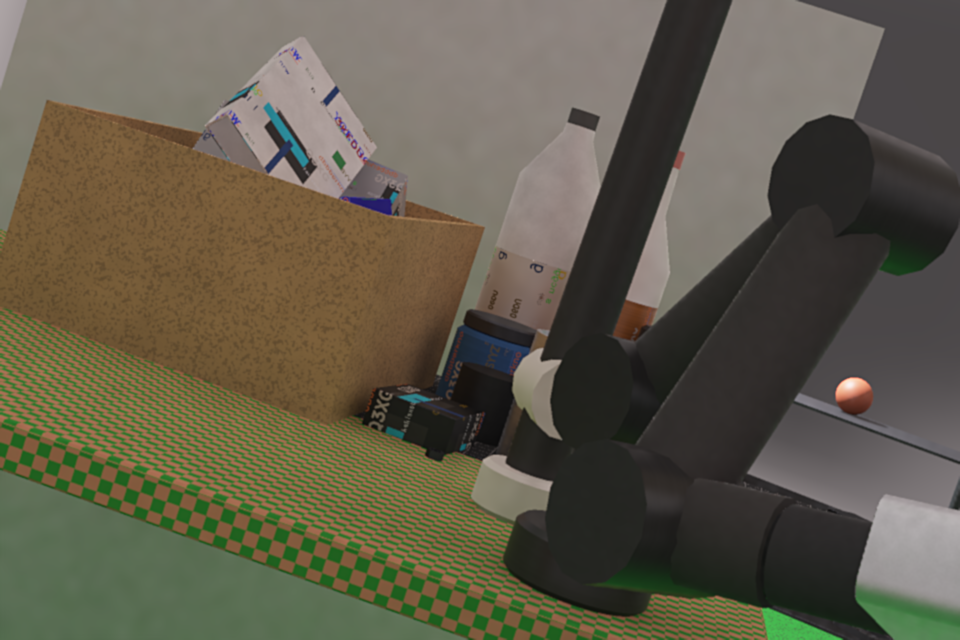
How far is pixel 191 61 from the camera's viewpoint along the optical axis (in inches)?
81.28

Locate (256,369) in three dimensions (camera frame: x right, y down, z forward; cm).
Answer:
(-17.6, 3.9, 130.7)

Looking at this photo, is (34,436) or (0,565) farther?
(0,565)

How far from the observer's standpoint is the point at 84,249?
1.329 metres

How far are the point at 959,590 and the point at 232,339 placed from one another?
2.419 ft

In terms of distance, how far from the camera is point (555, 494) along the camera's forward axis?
84.7 cm

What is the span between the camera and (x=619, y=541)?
2.641 feet

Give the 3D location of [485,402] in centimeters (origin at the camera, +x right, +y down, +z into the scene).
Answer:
(0.5, 7.2, 144.5)

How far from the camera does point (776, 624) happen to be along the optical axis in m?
5.188

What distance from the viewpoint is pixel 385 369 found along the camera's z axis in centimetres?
144.1

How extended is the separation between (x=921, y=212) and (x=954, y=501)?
1.936 m

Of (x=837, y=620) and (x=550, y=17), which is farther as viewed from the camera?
(x=550, y=17)

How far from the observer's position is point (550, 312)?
1659mm

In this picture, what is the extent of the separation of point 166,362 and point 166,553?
2.759 ft

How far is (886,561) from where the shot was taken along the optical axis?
712 millimetres

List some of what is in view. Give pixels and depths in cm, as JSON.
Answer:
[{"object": "cylinder", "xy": [485, 398], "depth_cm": 144.4}, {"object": "book", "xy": [294, 124], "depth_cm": 147.0}]

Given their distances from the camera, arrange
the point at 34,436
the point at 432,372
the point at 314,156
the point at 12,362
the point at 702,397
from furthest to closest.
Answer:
the point at 432,372 → the point at 314,156 → the point at 12,362 → the point at 34,436 → the point at 702,397

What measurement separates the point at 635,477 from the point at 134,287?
63.3 centimetres
